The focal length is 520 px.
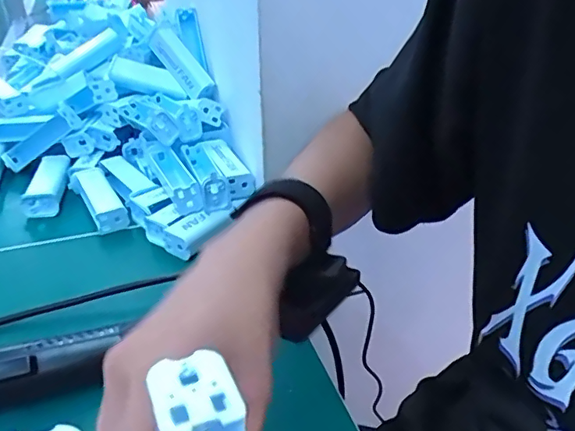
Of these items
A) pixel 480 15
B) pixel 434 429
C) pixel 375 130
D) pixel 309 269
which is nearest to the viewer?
pixel 480 15

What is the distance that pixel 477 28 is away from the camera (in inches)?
10.58

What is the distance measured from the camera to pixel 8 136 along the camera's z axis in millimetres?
690

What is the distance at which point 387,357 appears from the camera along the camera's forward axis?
648 mm

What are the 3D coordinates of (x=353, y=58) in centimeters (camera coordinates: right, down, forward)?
(7.6, -18.5, 61.8)

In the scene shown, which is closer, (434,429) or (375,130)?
(375,130)

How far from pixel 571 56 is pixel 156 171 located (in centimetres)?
45.6

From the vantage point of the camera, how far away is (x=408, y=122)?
1.096ft

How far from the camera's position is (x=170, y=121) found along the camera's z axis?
0.570 m

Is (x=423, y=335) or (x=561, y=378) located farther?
(x=423, y=335)

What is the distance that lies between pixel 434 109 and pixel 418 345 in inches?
16.07

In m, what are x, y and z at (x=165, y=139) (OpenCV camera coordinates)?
(-0.134, -0.084, 0.571)

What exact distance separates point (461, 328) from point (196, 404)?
0.564 metres

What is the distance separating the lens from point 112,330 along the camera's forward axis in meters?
0.372

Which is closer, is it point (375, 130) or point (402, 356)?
point (375, 130)

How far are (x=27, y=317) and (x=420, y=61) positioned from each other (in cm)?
35.6

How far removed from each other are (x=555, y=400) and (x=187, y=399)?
224 millimetres

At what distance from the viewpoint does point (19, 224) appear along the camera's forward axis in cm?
56.0

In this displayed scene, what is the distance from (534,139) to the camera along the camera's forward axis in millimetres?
259

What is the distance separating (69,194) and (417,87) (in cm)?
43.8

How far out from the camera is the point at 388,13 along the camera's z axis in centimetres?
62.1

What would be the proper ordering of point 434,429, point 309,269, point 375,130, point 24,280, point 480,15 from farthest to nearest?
point 24,280 → point 434,429 → point 375,130 → point 309,269 → point 480,15

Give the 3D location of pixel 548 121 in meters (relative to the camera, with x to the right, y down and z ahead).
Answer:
(0.120, -0.044, 0.248)
